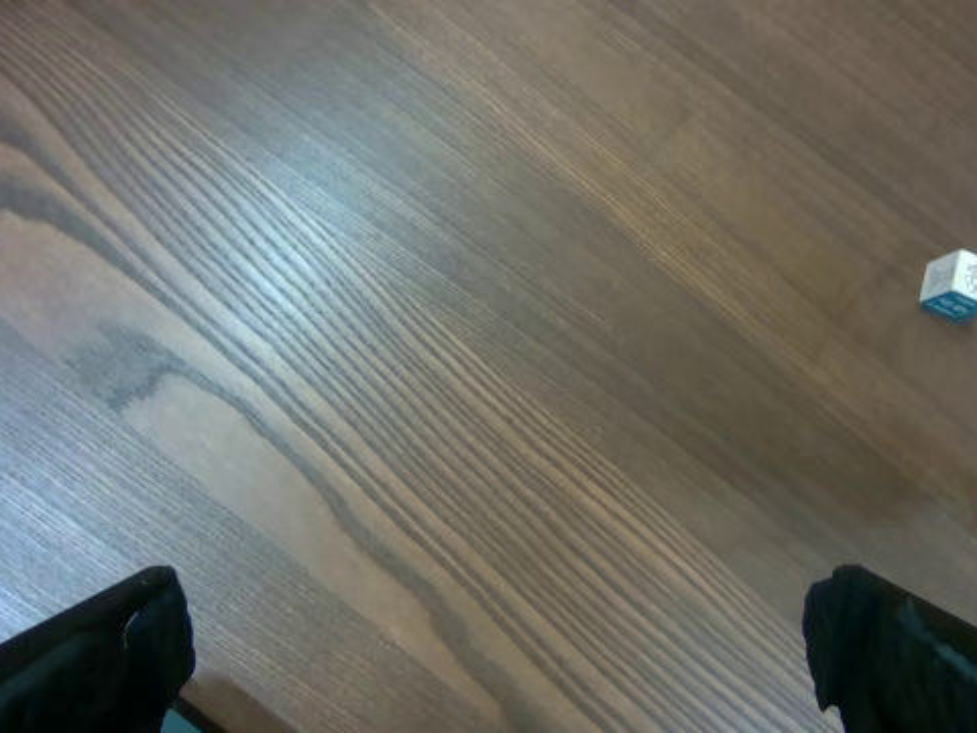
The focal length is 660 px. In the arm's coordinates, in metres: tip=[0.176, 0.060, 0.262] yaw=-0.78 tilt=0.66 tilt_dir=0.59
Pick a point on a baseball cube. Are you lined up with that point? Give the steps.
Baseball cube: at (961, 275)
Spot straight below the gripper: (428, 520)
Error right in the image: about 0.330 m
Error up in the image: about 0.152 m
Image right, in the arm's axes = (cos(yaw), sin(yaw)) = (cos(-0.78), sin(-0.78)) = (0.711, -0.703)
Image up, in the arm's axes = (-sin(yaw), cos(yaw)) = (0.703, 0.711)
Move = error right * image right + error up * image up = 0.330 * (0.711, -0.703) + 0.152 * (0.703, 0.711) = (0.341, -0.124) m
Target = tip + move = (0.176, 0.060) + (0.341, -0.124) = (0.517, -0.064) m
Distance to move = sqrt(0.341^2 + (-0.124)^2) = 0.363 m
Lined up (within 0.02 m)? 0.363 >= 0.02, so no
